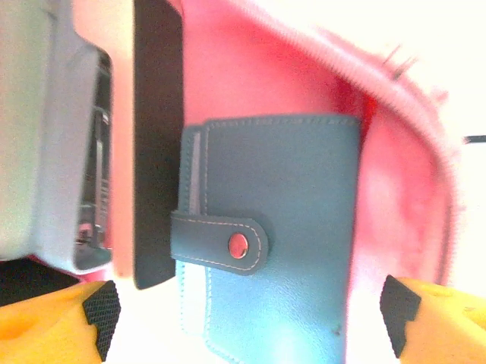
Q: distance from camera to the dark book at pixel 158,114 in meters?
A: 0.139
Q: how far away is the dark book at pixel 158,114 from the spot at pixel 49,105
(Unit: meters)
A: 0.053
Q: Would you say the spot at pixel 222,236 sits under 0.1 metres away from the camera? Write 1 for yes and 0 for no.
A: 0
